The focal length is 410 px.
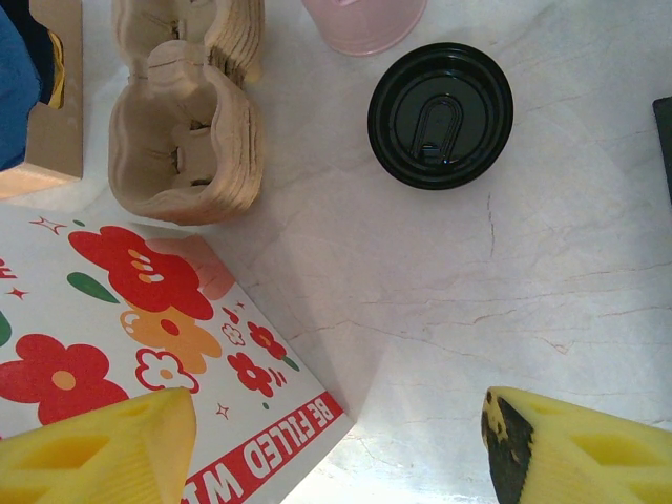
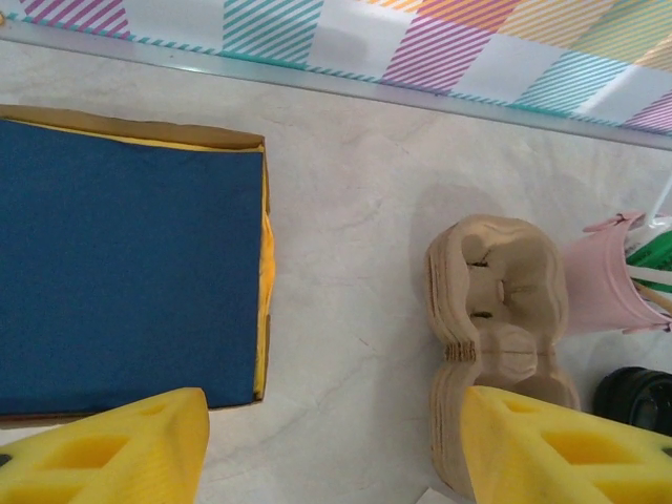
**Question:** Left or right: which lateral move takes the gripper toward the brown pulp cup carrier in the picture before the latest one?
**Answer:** left

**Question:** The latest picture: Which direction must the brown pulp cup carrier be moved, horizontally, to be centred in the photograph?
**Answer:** left

